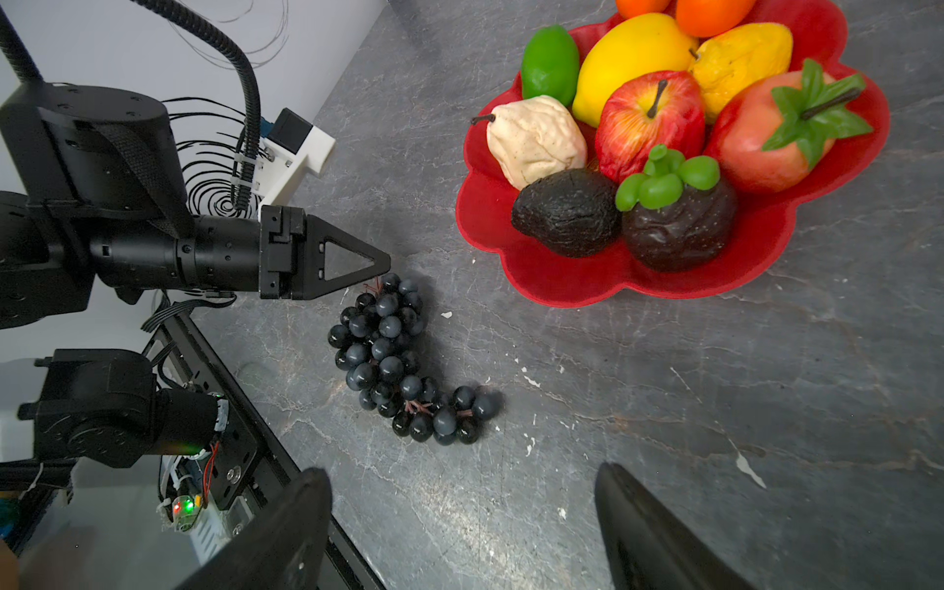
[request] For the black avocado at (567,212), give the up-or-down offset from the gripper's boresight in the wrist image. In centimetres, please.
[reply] up by 3.3 cm
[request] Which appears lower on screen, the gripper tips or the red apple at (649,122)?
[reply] the gripper tips
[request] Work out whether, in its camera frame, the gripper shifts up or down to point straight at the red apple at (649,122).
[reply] up
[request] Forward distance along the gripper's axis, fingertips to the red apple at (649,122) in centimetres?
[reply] around 16.2 cm
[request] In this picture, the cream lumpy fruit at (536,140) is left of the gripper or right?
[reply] right
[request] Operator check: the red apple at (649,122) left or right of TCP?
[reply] right
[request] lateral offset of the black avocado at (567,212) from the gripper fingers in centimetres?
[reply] right by 7.4 cm
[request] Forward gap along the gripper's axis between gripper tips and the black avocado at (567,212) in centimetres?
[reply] around 16.0 cm
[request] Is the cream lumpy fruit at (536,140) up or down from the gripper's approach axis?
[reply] up
